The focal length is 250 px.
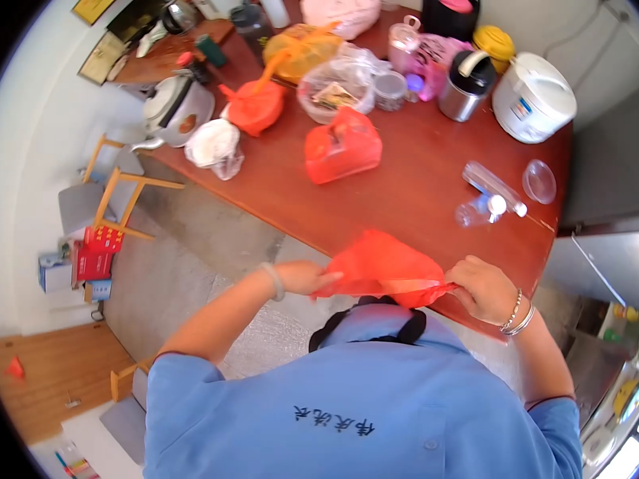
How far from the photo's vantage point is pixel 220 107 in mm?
666

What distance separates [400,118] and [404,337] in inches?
21.28

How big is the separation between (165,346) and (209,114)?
2.386ft

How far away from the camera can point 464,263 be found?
296 millimetres

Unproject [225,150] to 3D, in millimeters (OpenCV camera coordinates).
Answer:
(-264, -242, 608)

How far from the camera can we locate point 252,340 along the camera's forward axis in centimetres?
145.6

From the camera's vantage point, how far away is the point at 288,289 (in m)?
0.379

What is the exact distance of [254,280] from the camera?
13.77 inches

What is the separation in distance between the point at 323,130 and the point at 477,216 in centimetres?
42.8

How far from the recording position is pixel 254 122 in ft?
1.932

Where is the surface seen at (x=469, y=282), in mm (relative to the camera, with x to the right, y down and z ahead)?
(193, 57, 271)

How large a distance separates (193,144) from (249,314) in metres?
0.549

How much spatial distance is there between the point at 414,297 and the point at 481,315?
5.48 inches

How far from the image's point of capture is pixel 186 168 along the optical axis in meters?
0.765

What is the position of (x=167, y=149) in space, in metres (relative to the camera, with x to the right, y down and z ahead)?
(-0.603, -0.348, 0.778)

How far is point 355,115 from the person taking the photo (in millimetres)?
468

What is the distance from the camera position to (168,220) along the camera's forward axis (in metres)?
1.640

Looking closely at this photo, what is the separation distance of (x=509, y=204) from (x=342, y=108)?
0.481m
